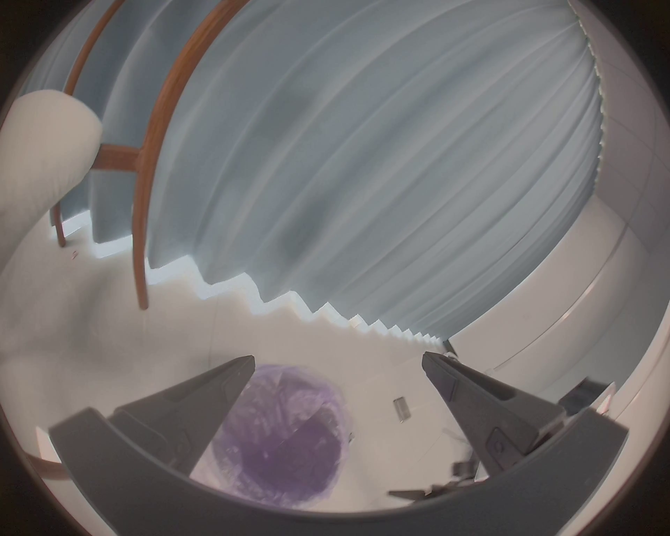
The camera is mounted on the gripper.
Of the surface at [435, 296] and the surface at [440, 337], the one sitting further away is the surface at [440, 337].
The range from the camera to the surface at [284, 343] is 0.58 meters.
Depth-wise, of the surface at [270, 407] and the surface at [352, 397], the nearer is the surface at [270, 407].
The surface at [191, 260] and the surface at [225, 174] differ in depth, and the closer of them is the surface at [225, 174].
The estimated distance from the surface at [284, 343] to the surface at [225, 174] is 0.53 meters.
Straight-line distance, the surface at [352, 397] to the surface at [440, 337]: 1.44 meters.
